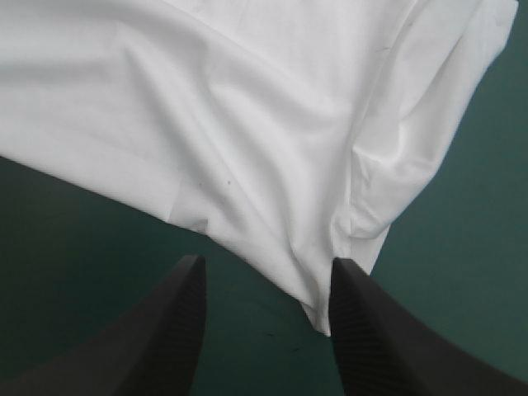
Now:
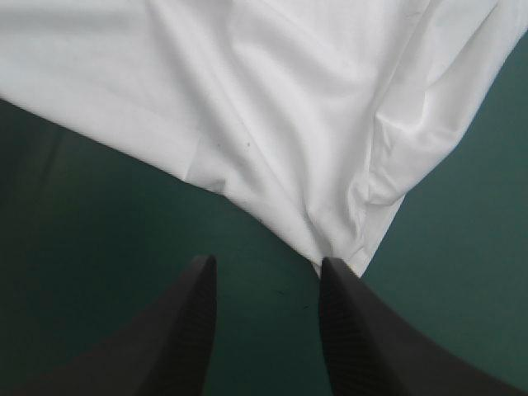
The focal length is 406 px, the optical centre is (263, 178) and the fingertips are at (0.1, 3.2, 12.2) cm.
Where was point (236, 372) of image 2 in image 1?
out of view
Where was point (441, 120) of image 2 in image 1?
[417, 151]
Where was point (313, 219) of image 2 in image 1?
[298, 256]
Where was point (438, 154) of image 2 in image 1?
[417, 184]
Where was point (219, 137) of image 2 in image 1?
[200, 176]
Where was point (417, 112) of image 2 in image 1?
[393, 144]
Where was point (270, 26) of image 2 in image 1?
[245, 68]
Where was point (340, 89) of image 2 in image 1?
[317, 125]
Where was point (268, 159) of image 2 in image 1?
[250, 197]
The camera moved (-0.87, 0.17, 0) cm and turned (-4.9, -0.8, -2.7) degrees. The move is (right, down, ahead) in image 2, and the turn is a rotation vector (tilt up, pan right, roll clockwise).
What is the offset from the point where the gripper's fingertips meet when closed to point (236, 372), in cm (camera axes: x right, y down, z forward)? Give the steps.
In image 1: out of view, so can't triangulate
Depth by eye: about 29.2 cm
Right of the camera: about -1.9 cm
Down from the camera: about 13.8 cm
Offset = (right, down, depth) - fingertips = (-1.9, 13.8, 29.2) - (0.1, 3.2, 12.2) = (-2.0, 10.6, 17.0) cm
Would the fingertips close on that exact spot? no
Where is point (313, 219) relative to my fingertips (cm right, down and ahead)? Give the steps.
In image 1: (298, 256)
Lens distortion: small
Without the rotation = (298, 256) rotated by (4.9, 0.8, 2.7) degrees = (300, 222)
Parallax in x = 300 - 313 = -13 px
Pixels from centre = 300 - 263 = 37 px
Depth = (focal length * move right - pixels from centre * move ahead) / parallax = (406 * (-0.87) - 37 * 0) / (-13) = (-353.22 - 0) / (-13) = -353.22 / (-13) = 27.2 cm
Right of the camera = (x - centre x) * depth / focal length = (313 - 263) * 27.2 / 406 = 3.3 cm
Down from the camera = (y - centre y) * depth / focal length = (219 - 178) * 27.2 / 406 = 2.7 cm
Offset = (right, down, depth) - fingertips = (3.3, 2.7, 27.2) - (0.1, 3.2, 12.2) = (3.2, -0.5, 15.0) cm
Would the fingertips close on that exact spot? no
